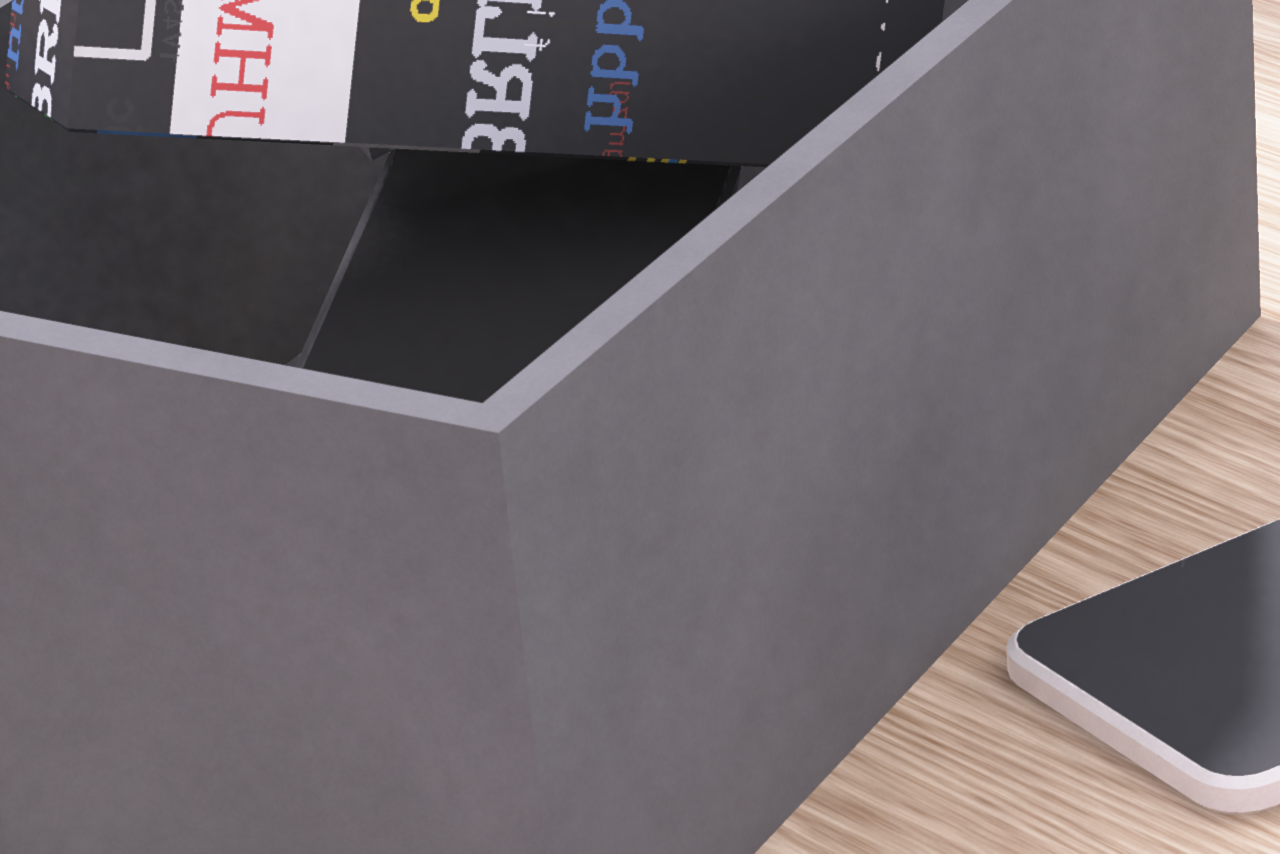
(1) distance the point at 510,628 and the point at 351,845
Give it in cm. Answer in a sentence.
Solution: I'd say 6.4 cm.
(2) Depth estimate for the point at 201,664, please. Give it in cm. Tell me briefly.
Solution: Somewhere near 77.8 cm.
(3) In this picture, how far from the camera is the point at 510,628? Give it in cm. Tell me briefly.
Solution: Looks like 73.7 cm.
(4) Is the point at 947,0 farther from the camera than the point at 26,71?
Solution: yes
